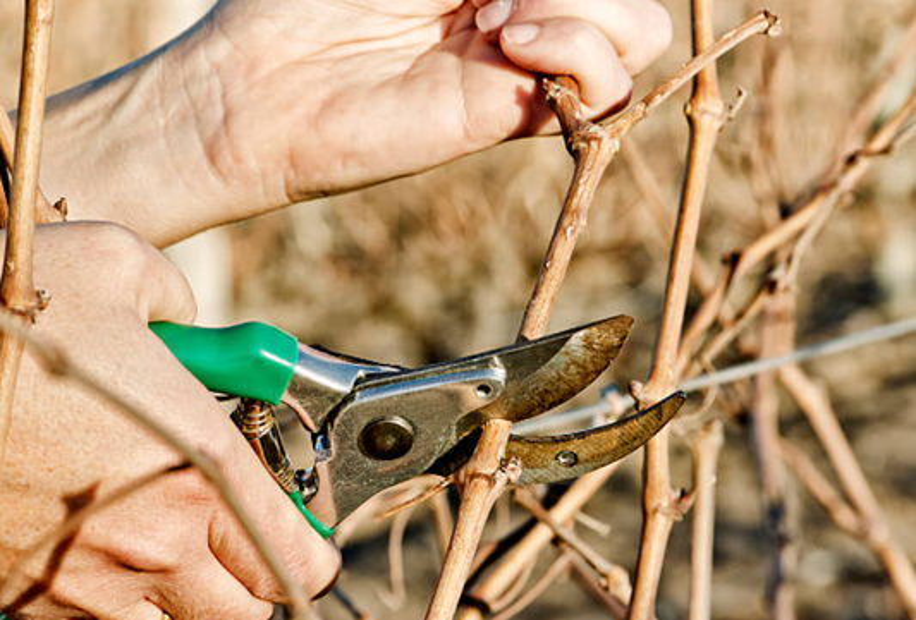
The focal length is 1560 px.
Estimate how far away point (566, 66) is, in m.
0.471
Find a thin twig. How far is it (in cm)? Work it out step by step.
Location: (574, 201)
Endpoints: (540, 335), (574, 85)
Span in the image = √((574 - 540)² + (335 - 85)²) = 252 px
Physical span ≈ 6.7 cm
Depth = focal length · physical span / span in the image = 1560 · 6.7 / 252 = 41.5 cm
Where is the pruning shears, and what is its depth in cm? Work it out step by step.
Location: (409, 409)
Endpoints: (172, 352), (672, 414)
Span in the image = √((672 - 172)² + (414 - 352)²) = 504 px
Physical span ≈ 13.8 cm
Depth = focal length · physical span / span in the image = 1560 · 13.8 / 504 = 42.7 cm
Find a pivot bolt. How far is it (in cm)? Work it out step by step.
Location: (387, 438)
Endpoints: (360, 443), (413, 433)
Span in the image = √((413 - 360)² + (443 - 433)²) = 54 px
Physical span ≈ 1.5 cm
Depth = focal length · physical span / span in the image = 1560 · 1.5 / 54 = 43.3 cm
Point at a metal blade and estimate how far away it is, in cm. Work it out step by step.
Location: (531, 359)
Endpoints: (356, 390), (624, 339)
Span in the image = √((624 - 356)² + (390 - 339)²) = 273 px
Physical span ≈ 7.1 cm
Depth = focal length · physical span / span in the image = 1560 · 7.1 / 273 = 40.6 cm
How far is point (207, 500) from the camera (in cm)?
38.9
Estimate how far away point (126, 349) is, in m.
0.370
